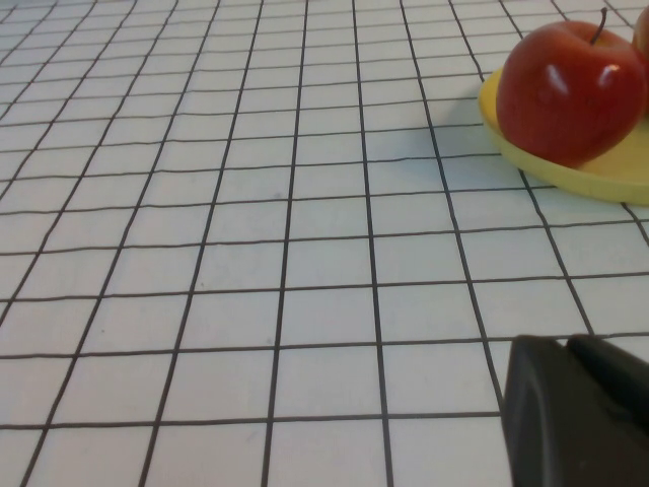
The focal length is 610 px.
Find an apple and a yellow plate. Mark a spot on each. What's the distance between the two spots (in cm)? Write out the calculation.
Apple: at (571, 96), depth ≈ 32.9 cm
Yellow plate: at (616, 177), depth ≈ 36.8 cm
Gap across the image ≈ 5.7 cm
Depth gap = 36.8 − 32.9 = 3.9 cm
Total distance = √(gap across the image² + depth gap²) = √(5.7² + 3.9²) = 6.9 cm
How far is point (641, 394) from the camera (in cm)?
9.1
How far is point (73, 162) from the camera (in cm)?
42.1
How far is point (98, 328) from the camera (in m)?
0.306
